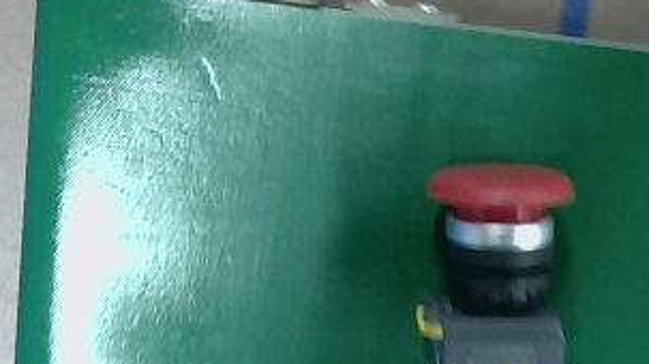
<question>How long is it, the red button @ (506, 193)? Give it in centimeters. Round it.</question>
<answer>I'd put the red button @ (506, 193) at 4 cm.</answer>
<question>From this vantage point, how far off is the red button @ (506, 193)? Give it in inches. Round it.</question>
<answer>That's 11 in.</answer>
